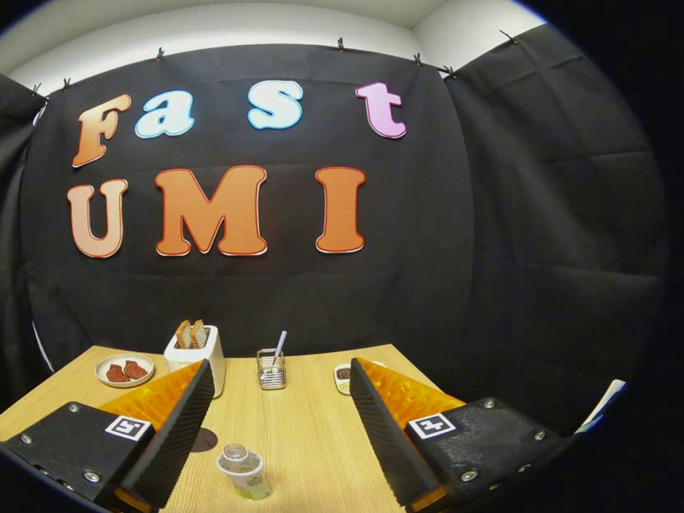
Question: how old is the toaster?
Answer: Can't tell the toaster's age from a photo.

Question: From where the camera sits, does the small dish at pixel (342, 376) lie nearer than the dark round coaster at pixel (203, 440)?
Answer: no

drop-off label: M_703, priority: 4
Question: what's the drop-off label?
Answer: M_703

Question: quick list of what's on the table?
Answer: toaster with bread, plate of food, clear container, small dish, cup

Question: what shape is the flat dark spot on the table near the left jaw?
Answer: round

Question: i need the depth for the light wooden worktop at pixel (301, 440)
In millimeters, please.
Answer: 393

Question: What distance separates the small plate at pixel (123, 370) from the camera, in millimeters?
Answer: 508

